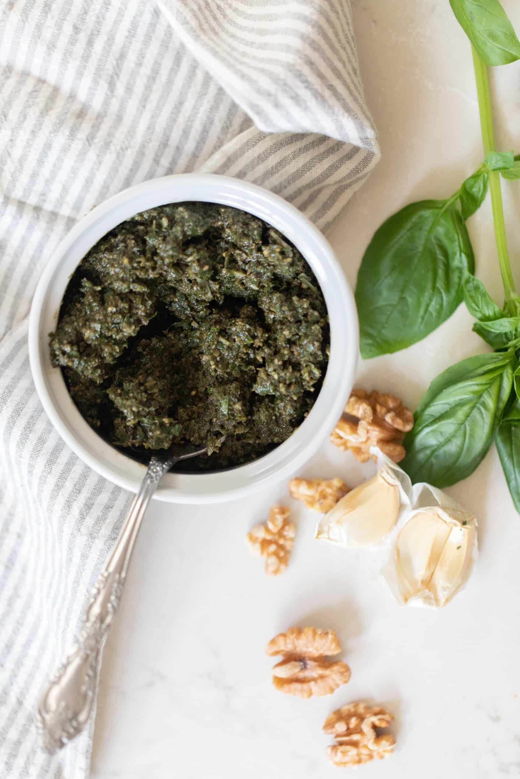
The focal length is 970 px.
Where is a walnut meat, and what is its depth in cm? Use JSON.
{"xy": [307, 662], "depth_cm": 30.2}
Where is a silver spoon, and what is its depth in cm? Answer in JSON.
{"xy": [97, 623], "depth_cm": 24.0}
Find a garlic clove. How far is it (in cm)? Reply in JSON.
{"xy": [433, 555], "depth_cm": 29.7}
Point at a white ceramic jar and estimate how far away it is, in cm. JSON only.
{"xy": [337, 337], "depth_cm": 25.5}
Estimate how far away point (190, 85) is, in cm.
27.7
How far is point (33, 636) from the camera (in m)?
0.300
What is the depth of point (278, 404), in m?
0.260
